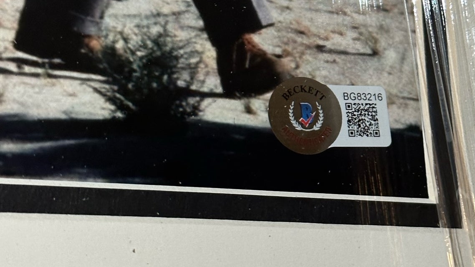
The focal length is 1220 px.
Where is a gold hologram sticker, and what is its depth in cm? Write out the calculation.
Position in the image: (304, 115)
Edge pixels: (284, 82), (326, 148)
Size in pixels = sqrt((326 - 284)^2 + (148 - 82)^2) = 78 px
Physical size: about 1.9 cm
Distance from the camera = focal length * physical size / size in pixels = 1220 * 1.9 / 78 = 29.7 cm
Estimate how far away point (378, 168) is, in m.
0.298
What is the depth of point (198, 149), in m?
0.283
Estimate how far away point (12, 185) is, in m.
0.267
